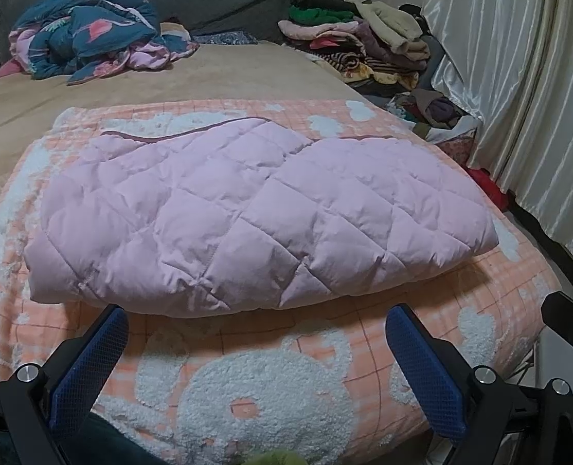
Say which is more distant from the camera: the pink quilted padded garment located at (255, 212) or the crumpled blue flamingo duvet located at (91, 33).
The crumpled blue flamingo duvet
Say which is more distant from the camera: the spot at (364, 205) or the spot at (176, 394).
The spot at (364, 205)
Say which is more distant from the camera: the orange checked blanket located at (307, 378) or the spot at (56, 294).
The orange checked blanket located at (307, 378)
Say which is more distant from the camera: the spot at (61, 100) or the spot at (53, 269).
The spot at (61, 100)
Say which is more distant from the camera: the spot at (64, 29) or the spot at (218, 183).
The spot at (64, 29)
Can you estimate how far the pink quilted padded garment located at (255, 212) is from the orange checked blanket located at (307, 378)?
About 18 cm
